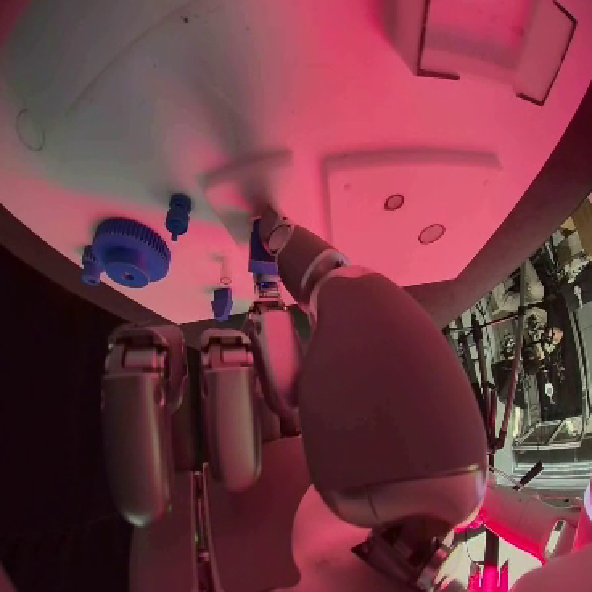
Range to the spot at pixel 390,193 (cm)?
11.3 centimeters

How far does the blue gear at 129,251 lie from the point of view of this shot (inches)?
5.0 inches

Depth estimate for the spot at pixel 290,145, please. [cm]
9.8 centimeters

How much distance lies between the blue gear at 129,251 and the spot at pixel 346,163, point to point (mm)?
147 millimeters

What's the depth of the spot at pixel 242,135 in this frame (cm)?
9.1 centimeters

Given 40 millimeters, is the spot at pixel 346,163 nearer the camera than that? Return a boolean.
false

